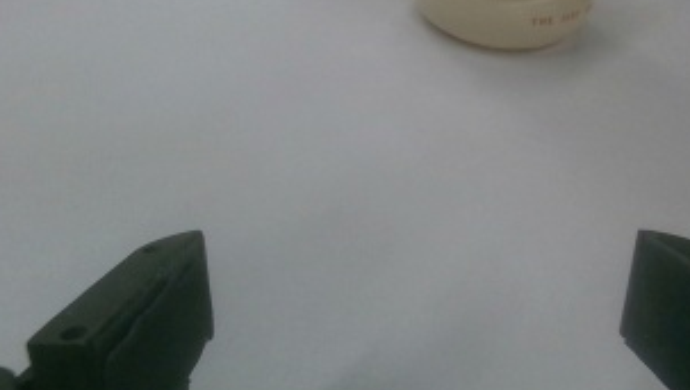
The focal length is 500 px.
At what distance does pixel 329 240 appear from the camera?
7.10 inches

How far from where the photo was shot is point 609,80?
25.8cm

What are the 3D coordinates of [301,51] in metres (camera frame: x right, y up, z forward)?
(-0.023, 0.077, 0.274)

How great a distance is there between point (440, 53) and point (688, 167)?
135 millimetres

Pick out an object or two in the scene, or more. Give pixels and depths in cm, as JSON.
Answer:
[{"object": "pen holder", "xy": [508, 5], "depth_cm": 25.4}]

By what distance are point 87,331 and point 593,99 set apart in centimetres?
25.1

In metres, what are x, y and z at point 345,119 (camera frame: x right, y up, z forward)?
(0.000, 0.034, 0.231)

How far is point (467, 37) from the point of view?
0.273 metres

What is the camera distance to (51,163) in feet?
0.685

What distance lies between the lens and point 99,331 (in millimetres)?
63

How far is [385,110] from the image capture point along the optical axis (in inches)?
9.35

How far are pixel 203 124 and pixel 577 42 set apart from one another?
0.216m

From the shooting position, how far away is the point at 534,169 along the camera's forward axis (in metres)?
0.209

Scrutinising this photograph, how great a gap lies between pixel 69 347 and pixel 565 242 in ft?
0.547

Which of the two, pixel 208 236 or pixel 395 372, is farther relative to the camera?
pixel 208 236

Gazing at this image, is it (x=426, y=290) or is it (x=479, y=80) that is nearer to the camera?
(x=426, y=290)

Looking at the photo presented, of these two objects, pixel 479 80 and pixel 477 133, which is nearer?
pixel 477 133

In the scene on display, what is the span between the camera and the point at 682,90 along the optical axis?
0.253 metres
